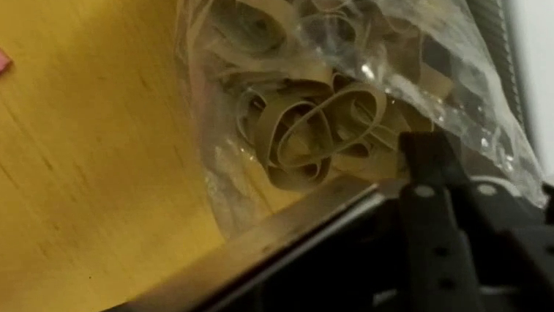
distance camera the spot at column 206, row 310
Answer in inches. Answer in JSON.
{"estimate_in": 3.7}
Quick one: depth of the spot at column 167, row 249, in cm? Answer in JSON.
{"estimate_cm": 50.3}
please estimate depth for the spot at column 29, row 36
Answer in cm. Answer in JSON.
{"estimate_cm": 37.9}
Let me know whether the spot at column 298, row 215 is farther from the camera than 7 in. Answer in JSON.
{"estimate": false}
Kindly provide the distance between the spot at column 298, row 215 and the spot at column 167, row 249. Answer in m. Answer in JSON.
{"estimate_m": 0.403}
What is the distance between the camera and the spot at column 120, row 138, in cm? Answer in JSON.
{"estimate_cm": 43.2}
